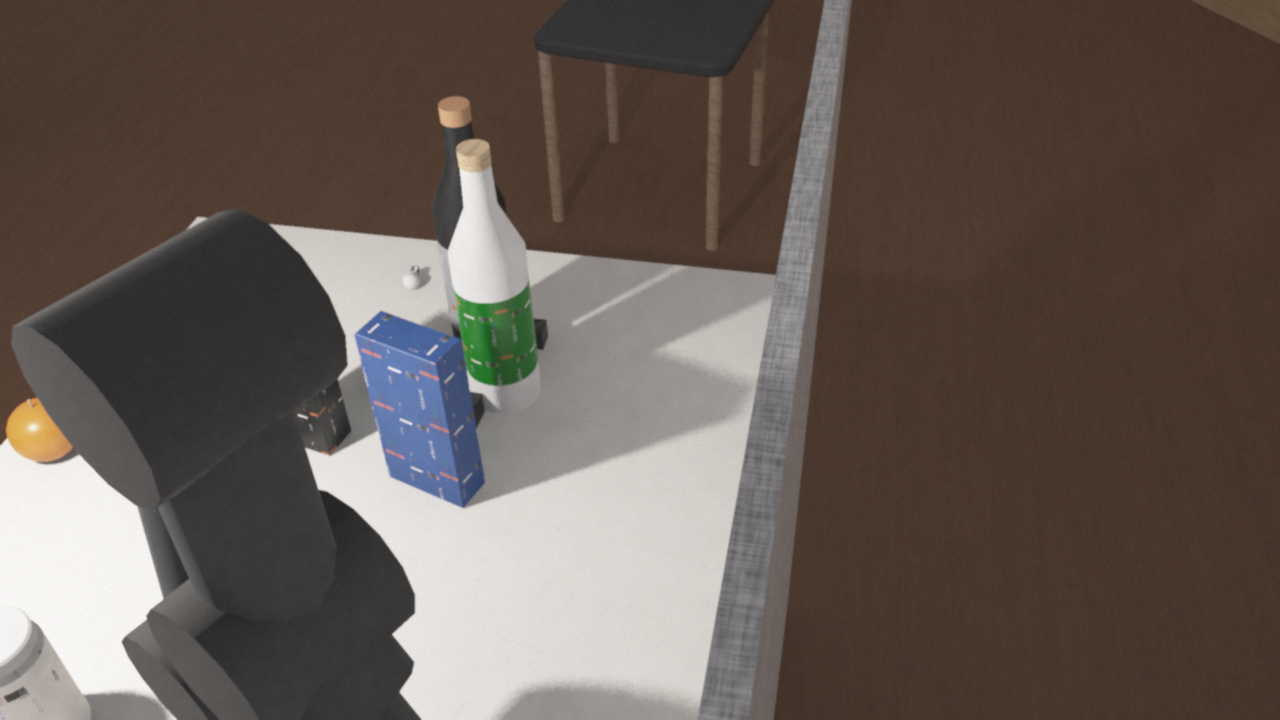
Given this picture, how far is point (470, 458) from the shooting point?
3.556ft

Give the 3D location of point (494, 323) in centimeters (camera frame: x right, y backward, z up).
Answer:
(-14.4, -111.9, 3.6)

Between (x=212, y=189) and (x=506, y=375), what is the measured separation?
194.9 cm

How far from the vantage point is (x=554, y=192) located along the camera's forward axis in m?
2.627

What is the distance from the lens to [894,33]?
3.387m

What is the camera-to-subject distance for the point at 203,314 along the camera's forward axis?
493 millimetres

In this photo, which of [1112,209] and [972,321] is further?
[1112,209]

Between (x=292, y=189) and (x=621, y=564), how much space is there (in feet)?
6.736

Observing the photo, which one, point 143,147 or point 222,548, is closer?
point 222,548

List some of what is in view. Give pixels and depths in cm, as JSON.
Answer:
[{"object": "box", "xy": [422, 406], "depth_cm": 102.7}]

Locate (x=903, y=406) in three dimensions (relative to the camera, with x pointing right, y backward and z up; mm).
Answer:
(510, -2185, -90)

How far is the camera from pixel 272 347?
1.680 ft

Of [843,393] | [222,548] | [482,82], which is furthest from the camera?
[482,82]

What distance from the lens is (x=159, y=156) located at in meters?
2.946

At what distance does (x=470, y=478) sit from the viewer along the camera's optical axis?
1096 mm

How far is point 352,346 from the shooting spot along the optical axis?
1.289 meters

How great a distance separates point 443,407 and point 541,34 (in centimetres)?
156.9

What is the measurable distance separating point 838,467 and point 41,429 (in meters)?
1.352
